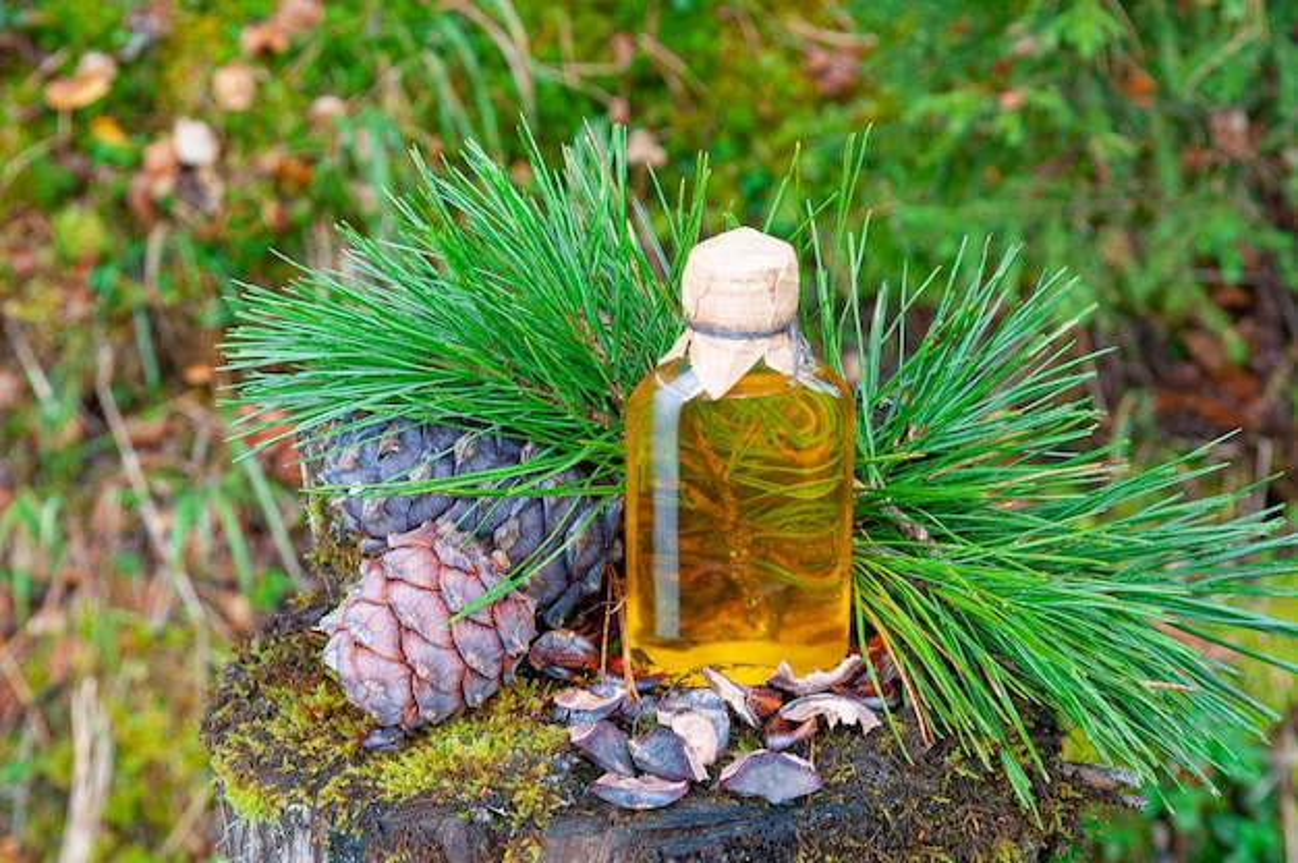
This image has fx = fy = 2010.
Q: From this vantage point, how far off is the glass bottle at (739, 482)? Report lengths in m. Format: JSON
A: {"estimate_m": 0.604}
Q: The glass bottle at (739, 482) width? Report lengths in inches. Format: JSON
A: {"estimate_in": 2.6}
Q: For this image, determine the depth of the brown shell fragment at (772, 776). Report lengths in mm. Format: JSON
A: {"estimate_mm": 577}
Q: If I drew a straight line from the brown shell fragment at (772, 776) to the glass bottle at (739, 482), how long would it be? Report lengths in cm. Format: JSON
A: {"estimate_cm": 8.8}
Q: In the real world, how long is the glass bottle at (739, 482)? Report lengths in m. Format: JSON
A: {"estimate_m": 0.134}
